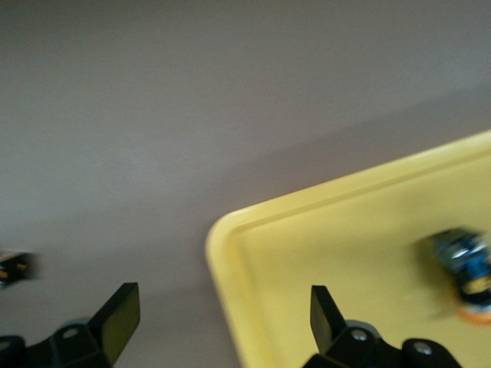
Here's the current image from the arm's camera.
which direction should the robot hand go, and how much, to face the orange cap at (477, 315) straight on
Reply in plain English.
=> About 212 mm right and 64 mm down.
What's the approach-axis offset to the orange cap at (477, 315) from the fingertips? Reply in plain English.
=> 84 mm or so.
